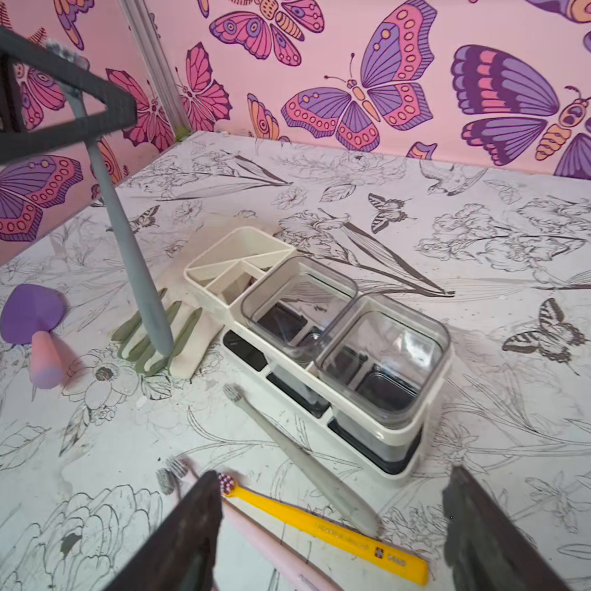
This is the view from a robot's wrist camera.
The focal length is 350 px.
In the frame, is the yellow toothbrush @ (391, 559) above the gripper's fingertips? No.
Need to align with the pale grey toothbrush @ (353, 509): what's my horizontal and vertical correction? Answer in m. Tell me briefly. Slide 0.015 metres to the right and 0.171 metres down.
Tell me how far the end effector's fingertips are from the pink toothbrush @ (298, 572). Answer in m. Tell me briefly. 0.208 metres from the fingertips.
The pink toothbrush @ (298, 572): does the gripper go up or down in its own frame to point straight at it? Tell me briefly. It's down.
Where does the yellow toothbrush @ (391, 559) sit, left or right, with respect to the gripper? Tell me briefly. From what I can see, right.
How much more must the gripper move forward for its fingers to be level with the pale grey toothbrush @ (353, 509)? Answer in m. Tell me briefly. 0.108 metres forward.
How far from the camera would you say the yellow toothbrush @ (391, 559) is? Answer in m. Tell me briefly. It's about 0.244 metres away.
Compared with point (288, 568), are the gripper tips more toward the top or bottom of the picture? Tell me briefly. The gripper tips are closer to the top edge than point (288, 568).
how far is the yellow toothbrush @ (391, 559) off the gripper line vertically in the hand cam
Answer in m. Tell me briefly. Jog 0.177 metres down.
